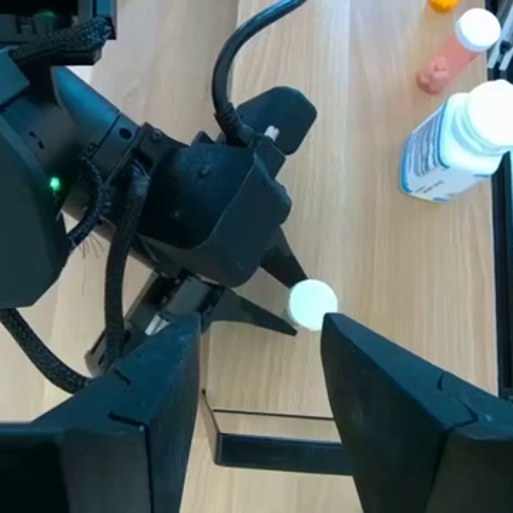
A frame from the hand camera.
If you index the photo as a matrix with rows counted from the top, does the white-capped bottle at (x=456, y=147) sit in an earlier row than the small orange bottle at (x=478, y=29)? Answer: no
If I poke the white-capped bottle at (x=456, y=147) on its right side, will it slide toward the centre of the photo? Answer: yes
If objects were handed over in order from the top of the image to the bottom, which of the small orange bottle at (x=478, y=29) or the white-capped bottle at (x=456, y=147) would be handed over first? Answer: the small orange bottle
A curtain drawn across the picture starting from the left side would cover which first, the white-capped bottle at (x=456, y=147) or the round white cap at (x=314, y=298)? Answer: the round white cap
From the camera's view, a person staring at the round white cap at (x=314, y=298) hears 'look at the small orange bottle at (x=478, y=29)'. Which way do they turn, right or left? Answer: right
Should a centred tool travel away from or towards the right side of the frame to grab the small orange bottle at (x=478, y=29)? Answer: towards
